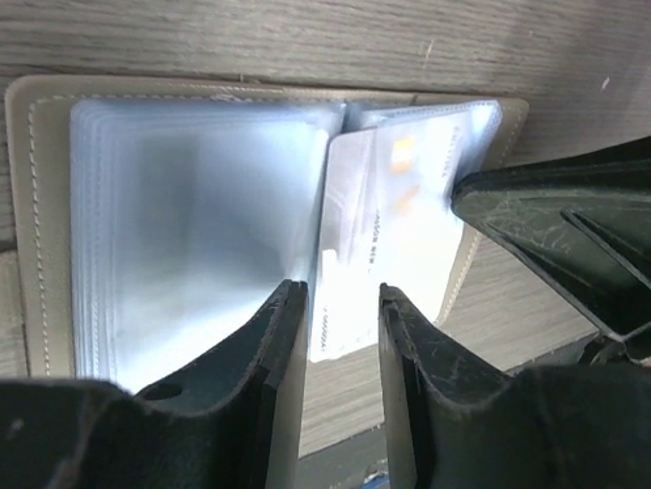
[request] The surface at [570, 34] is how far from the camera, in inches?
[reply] approx. 6.8 inches
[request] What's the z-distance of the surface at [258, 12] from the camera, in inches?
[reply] approx. 4.5 inches
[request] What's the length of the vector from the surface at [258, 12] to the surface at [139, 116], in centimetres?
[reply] approx. 3.5 centimetres
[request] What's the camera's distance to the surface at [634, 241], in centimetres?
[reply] approx. 16.6 centimetres
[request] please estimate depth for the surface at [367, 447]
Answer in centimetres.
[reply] approx. 28.2 centimetres
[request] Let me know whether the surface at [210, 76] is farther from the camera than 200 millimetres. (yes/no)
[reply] no
